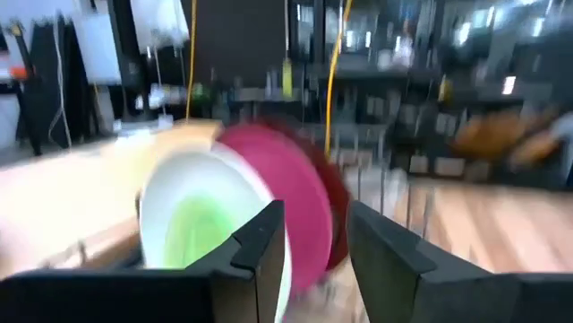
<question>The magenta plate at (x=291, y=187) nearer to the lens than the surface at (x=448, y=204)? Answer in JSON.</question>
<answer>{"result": true}</answer>
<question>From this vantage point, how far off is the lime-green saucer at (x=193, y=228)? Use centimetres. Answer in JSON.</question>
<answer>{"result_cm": 31}</answer>
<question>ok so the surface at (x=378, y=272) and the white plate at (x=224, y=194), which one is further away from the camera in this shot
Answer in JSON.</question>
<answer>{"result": "white plate at (x=224, y=194)"}</answer>
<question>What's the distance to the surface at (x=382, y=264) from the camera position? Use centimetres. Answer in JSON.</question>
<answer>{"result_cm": 7}</answer>
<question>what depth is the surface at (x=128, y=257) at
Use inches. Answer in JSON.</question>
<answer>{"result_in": 19}</answer>
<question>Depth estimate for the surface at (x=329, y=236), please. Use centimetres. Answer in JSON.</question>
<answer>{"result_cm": 27}</answer>
